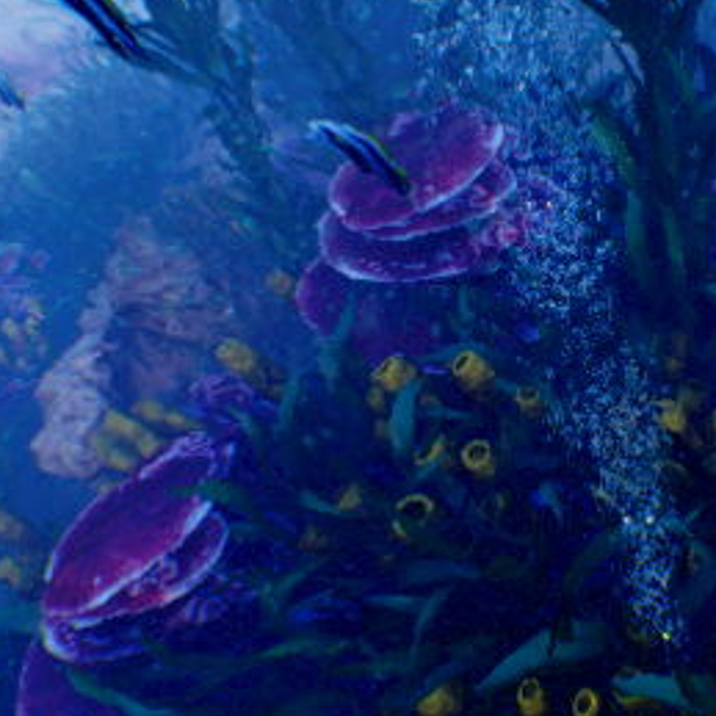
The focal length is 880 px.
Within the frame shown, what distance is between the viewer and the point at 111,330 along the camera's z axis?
7307 millimetres

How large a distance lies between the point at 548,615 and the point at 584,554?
0.68 m

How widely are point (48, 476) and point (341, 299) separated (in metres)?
3.30

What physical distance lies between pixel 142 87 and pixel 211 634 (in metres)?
8.42

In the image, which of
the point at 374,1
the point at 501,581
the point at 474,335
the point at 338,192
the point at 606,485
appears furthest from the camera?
the point at 374,1

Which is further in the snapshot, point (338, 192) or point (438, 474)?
point (338, 192)

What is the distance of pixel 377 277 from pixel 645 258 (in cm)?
163

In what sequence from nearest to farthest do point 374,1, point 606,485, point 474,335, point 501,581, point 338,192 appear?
point 606,485
point 501,581
point 474,335
point 338,192
point 374,1

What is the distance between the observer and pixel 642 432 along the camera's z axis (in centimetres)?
390

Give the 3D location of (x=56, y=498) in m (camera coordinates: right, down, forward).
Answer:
(-2.09, 0.99, 7.19)

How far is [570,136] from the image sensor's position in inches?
204

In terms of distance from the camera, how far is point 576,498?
3583 mm

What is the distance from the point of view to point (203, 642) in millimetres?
4685

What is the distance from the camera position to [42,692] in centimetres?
487

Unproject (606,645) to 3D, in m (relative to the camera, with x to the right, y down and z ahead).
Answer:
(0.91, 1.02, 3.13)

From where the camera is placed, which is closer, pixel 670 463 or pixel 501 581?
pixel 670 463

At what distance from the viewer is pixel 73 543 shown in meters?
4.70

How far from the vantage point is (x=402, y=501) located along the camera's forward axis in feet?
12.8

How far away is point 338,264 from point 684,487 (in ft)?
7.59

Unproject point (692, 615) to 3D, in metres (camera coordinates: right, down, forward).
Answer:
(1.40, 1.06, 3.53)

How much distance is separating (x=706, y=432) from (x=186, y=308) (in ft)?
13.7

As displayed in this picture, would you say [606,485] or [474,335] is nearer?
[606,485]

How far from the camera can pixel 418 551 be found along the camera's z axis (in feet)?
13.1
